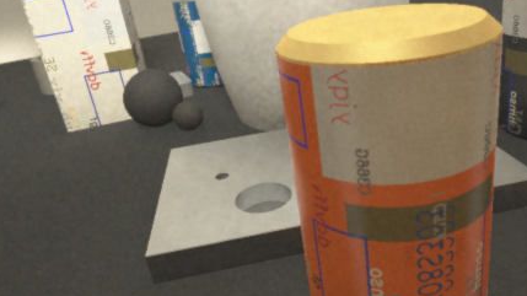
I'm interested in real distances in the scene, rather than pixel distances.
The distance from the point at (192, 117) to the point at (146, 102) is 45 millimetres.
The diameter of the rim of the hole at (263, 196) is 33 millimetres.
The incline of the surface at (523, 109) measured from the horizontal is 90 degrees.
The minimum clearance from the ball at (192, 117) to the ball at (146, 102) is 4 millimetres.
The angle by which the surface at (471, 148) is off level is 90 degrees.
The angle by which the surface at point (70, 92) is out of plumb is 0 degrees.
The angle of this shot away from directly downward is 66 degrees.
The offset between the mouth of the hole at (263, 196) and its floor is 13 millimetres.
